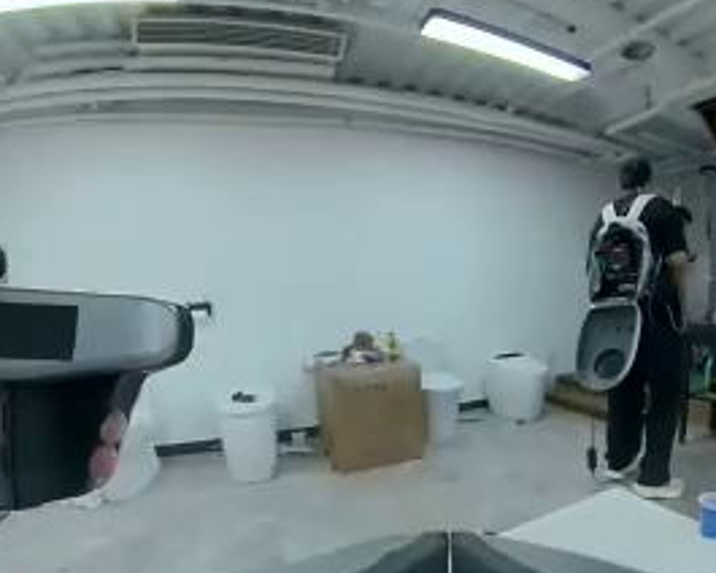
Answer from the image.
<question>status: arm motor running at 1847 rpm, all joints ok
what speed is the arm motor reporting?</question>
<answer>1847 rpm</answer>
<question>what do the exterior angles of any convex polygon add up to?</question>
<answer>they always add up to 360 degrees, taking one at each corner.</answer>
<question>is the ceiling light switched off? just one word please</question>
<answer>no</answer>
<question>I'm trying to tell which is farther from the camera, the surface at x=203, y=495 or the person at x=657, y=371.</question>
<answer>the surface at x=203, y=495</answer>
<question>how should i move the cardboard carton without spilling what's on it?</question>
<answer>clear the items off the top first, then lift it from underneath with both hands.</answer>
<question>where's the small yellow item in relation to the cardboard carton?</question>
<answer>the yellow item is on top of the cardboard carton.</answer>
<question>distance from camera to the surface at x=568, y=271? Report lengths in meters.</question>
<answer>3.70 metres</answer>
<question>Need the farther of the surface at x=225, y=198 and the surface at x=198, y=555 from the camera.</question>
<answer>the surface at x=225, y=198</answer>
